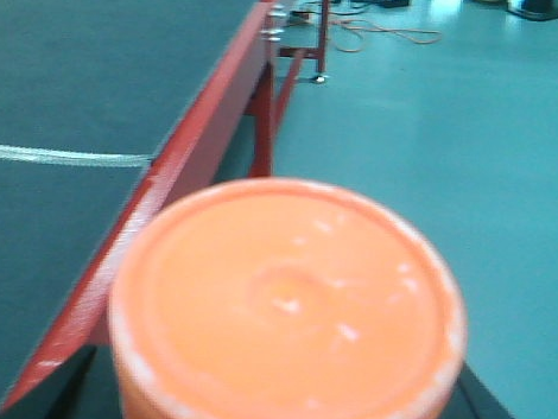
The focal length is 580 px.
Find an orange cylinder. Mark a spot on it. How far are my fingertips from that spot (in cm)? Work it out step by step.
Where the fingertips would meet: pixel (259, 358), depth: about 12.0 cm
Orange cylinder: pixel (287, 322), depth: about 8.1 cm
Ahead = object depth - fingertip depth = 8.1 - 12.0 = -3.9 cm
Right of the fingertips: about 0.4 cm
Down from the fingertips: about -1.5 cm
Distance = sqrt(ahead^2 + right^2 + down^2) = sqrt((-3.9)^2 + 0.4^2 + (-1.5)^2) = 4.2 cm
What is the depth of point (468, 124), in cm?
310.3
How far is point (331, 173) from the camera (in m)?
2.761
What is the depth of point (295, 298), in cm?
8.3
